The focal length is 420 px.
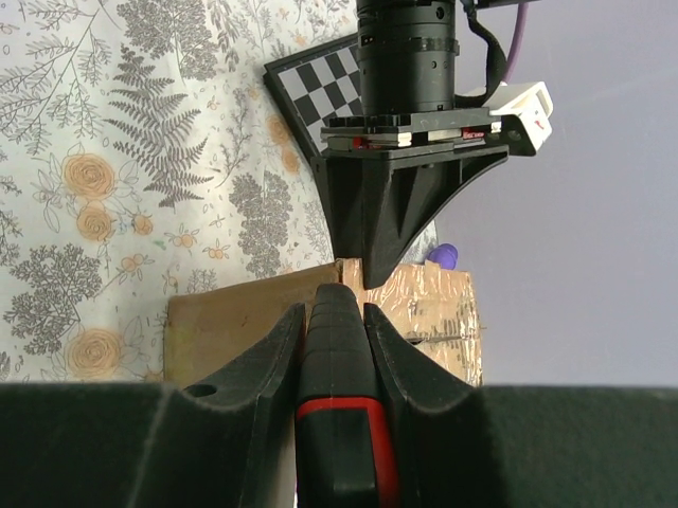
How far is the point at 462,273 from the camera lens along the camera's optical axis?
0.337 m

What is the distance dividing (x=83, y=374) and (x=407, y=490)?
0.334 meters

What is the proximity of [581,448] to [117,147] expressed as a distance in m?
0.415

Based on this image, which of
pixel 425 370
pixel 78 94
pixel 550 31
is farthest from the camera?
pixel 550 31

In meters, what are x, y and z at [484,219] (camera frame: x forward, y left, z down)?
(0.760, -0.266, -0.072)

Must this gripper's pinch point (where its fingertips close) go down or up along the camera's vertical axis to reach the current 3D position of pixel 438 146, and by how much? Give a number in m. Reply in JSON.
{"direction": "up", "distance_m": 0.081}

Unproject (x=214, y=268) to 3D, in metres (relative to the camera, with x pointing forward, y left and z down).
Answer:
(0.422, 0.127, 0.010)

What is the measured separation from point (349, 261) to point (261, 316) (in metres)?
0.075

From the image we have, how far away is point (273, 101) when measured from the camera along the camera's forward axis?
521mm

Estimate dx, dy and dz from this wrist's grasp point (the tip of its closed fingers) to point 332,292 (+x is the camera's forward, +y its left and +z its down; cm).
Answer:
(0.5, 0.1, -0.7)

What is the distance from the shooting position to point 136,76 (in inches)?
15.39

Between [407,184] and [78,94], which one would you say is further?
[78,94]

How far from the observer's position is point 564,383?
0.678m

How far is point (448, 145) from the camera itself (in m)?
0.231

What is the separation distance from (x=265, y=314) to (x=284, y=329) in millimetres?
162

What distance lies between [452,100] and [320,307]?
172 millimetres

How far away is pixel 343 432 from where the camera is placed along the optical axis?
0.076 metres

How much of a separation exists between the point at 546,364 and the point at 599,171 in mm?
323

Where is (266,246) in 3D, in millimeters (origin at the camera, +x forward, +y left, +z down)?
(476, 83, -14)

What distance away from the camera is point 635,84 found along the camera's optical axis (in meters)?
0.609

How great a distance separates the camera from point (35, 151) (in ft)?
1.049

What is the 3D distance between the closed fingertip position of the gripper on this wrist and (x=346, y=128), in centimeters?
12.9

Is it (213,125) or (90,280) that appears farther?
(213,125)

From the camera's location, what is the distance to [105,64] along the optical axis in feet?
1.216

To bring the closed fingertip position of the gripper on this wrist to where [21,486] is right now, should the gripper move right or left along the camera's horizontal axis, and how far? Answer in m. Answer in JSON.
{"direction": "left", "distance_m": 0.021}

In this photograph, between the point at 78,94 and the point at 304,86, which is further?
the point at 304,86

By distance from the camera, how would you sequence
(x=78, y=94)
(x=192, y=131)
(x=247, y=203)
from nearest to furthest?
(x=78, y=94) → (x=192, y=131) → (x=247, y=203)
